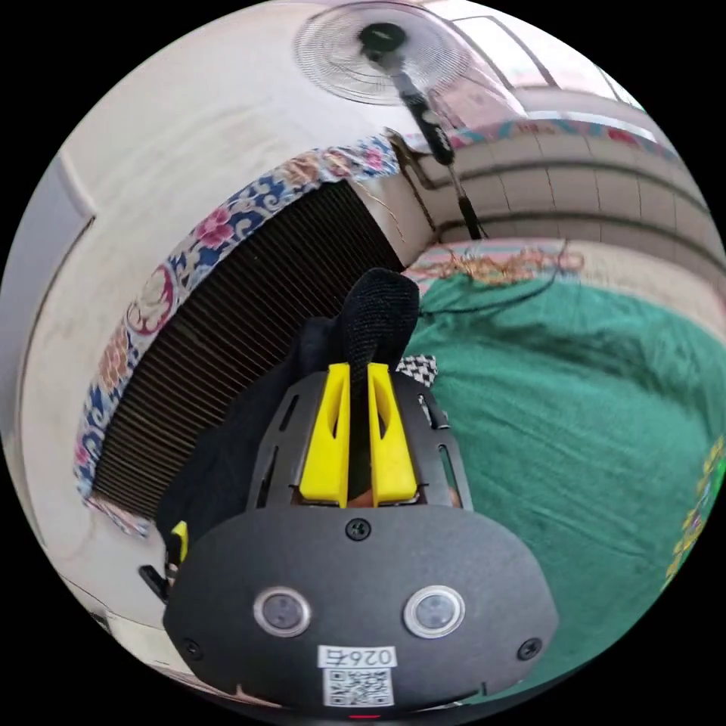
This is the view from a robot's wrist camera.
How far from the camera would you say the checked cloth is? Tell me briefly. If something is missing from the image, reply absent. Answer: Roughly 41.8 centimetres.
